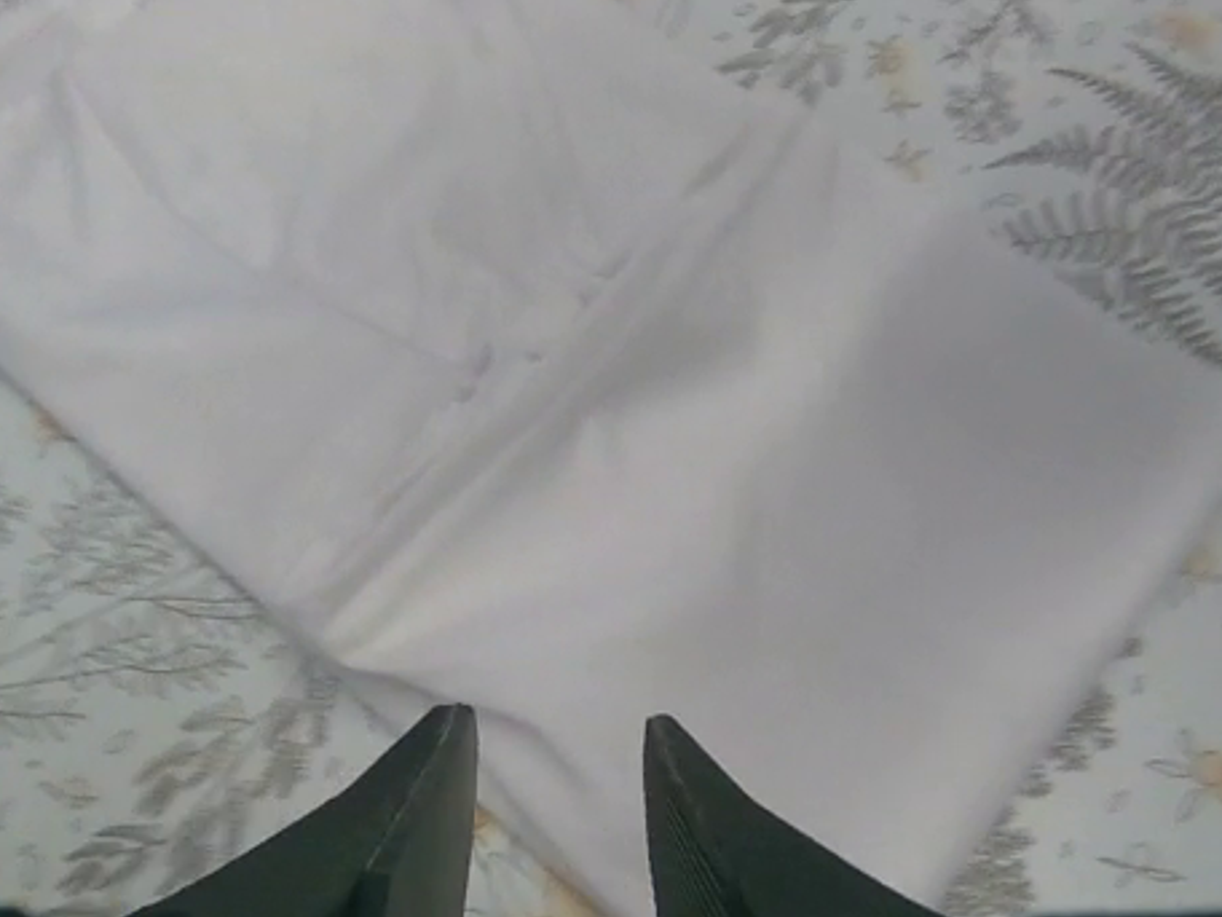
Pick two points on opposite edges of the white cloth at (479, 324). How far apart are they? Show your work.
Physical span ≈ 38.5 cm
Edges: (43, 5), (1046, 740)
Span in the image = √((1046 - 43)² + (740 - 5)²) = 1243 px
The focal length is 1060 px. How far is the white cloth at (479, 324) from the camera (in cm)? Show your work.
Depth = focal length × physical span / span in the image = 1060 × 38.5 / 1243 = 32.8 cm
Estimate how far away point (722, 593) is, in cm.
29.1
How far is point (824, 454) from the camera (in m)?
0.30
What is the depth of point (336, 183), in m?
0.32
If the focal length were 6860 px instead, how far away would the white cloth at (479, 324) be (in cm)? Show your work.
Depth = focal length × physical span / span in the image = 6860 × 38.5 / 1243 = 212.5 cm
